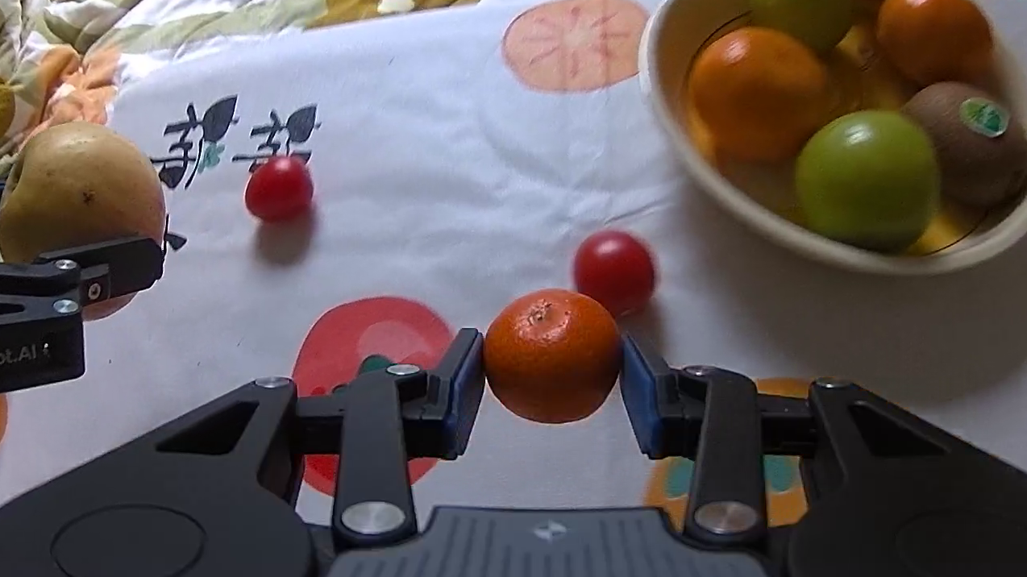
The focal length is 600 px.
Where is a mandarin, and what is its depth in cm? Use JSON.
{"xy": [554, 355], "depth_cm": 12.3}
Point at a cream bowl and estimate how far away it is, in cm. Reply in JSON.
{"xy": [669, 93], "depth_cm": 25.1}
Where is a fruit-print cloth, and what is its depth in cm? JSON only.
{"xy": [419, 110], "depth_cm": 30.5}
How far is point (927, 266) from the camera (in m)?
0.18
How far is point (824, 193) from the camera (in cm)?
19.8
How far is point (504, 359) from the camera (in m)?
0.13
